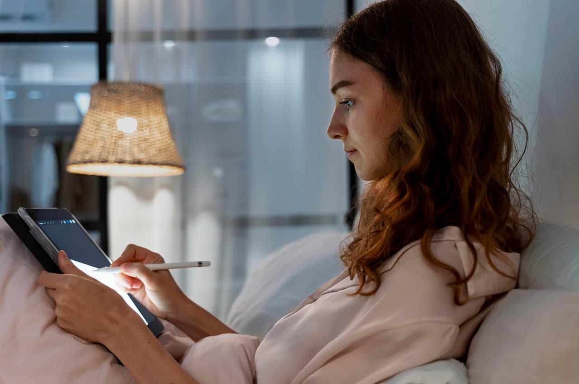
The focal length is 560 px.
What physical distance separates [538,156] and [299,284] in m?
0.74

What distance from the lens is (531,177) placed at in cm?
106

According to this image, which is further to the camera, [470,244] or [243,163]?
[243,163]

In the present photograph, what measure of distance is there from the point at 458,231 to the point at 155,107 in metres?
1.67

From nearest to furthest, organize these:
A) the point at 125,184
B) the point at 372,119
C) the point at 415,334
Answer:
1. the point at 415,334
2. the point at 372,119
3. the point at 125,184

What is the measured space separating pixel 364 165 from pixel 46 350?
21.9 inches

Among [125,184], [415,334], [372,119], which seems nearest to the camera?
[415,334]

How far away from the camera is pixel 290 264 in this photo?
167 centimetres

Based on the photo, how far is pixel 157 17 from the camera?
2.84 meters

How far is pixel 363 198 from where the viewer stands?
0.98 metres

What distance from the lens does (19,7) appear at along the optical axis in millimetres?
2928

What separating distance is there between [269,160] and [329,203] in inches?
14.7

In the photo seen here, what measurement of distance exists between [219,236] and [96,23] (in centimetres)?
132

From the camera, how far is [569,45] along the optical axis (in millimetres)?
920

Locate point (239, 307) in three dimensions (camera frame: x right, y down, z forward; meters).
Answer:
(-0.15, 0.35, 1.66)

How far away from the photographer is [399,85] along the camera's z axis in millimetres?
863

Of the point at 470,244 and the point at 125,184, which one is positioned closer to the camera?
the point at 470,244

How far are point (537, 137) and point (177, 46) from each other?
216cm

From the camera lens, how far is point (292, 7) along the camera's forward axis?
2885 millimetres

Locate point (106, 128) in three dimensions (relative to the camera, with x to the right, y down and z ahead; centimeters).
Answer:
(-69, -24, 212)

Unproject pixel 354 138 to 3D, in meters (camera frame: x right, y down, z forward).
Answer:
(0.11, -0.09, 0.92)

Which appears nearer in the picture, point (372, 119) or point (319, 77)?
point (372, 119)

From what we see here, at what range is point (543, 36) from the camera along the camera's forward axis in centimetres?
103
